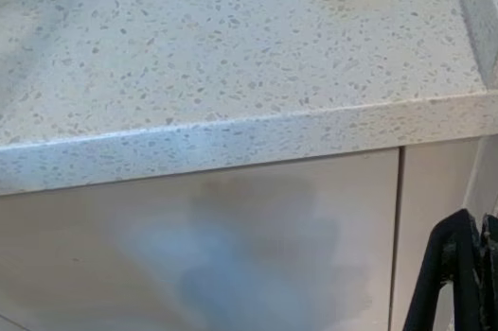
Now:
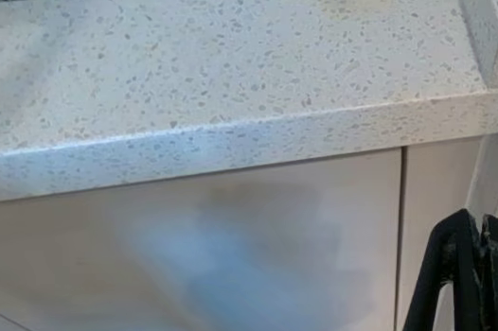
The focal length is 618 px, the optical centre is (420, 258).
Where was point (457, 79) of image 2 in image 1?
[457, 80]
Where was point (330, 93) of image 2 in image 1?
[328, 91]
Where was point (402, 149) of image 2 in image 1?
[400, 149]
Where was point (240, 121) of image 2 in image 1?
[237, 119]
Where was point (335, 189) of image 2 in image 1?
[331, 188]
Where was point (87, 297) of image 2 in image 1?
[79, 293]
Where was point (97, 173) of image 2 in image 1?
[90, 169]
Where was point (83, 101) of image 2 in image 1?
[77, 96]
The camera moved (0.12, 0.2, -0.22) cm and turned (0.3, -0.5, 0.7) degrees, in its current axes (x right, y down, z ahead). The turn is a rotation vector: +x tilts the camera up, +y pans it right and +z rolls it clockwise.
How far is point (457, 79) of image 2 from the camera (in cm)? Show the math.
Match in image 1: (457, 80)
Lens distortion: small
With the camera's turn undone = (457, 80) rotated by (-0.3, 0.5, -0.7) degrees = (460, 83)
Shift in y = 83 - 79 = 4 px, too small to triangulate
Estimated depth ≈ 29.6 cm
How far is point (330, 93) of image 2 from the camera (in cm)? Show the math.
Match in image 1: (328, 91)
Lens distortion: small
With the camera's turn undone = (328, 91) rotated by (-0.3, 0.5, -0.7) degrees = (332, 96)
Shift in y = 96 - 93 = 3 px, too small to triangulate
Estimated depth ≈ 29.1 cm
